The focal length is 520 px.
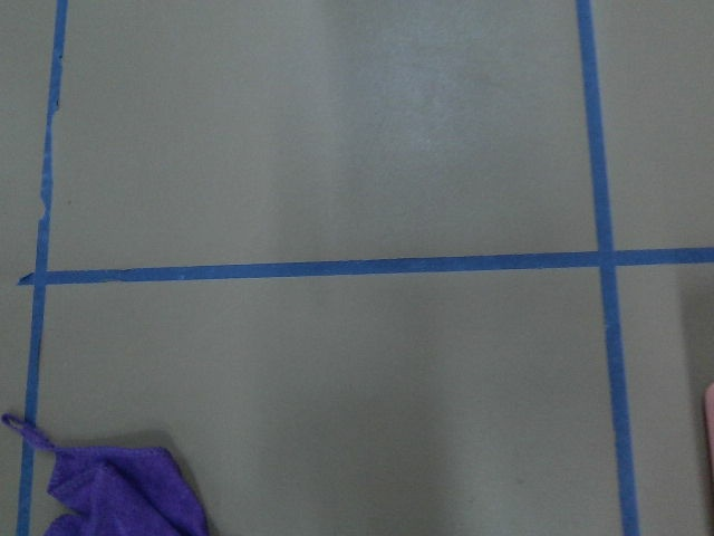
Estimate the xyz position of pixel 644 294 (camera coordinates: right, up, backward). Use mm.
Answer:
(181, -18, -327)

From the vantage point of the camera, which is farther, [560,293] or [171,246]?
[171,246]

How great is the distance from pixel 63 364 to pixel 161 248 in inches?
4.37

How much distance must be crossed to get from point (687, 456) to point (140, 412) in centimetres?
35.7

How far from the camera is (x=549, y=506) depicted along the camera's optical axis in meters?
0.318

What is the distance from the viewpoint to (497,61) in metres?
0.360

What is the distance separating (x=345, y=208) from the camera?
36.1cm

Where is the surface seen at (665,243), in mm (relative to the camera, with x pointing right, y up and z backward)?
(196, 14, -329)

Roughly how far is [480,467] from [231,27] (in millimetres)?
360

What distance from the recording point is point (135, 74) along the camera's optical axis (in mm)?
398

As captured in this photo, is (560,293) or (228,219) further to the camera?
(228,219)

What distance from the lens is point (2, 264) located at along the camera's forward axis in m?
0.393

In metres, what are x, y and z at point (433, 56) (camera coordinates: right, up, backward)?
(0.053, 0.149, -0.367)

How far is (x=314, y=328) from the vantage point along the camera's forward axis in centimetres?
35.3

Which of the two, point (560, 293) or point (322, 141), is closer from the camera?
point (560, 293)

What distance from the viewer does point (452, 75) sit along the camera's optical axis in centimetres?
36.3

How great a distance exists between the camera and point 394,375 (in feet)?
1.120

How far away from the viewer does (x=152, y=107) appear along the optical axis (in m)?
0.392

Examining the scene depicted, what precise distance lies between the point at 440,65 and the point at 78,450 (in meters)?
0.370

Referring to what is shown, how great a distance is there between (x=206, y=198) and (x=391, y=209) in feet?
0.442

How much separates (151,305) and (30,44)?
0.794 feet
